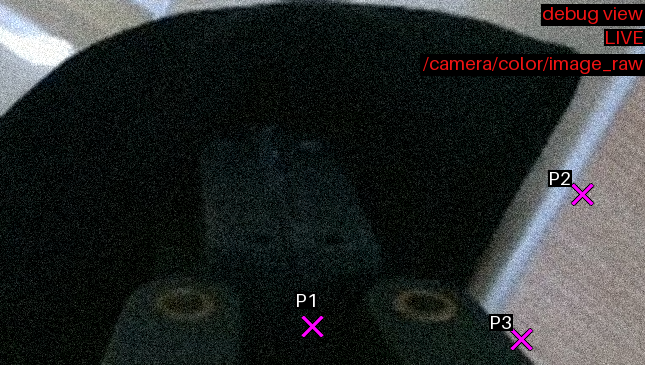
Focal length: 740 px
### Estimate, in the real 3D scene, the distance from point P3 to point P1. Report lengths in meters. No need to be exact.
approximately 0.12 m

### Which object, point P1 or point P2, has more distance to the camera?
point P2

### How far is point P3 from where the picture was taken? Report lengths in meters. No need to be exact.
approximately 0.19 m

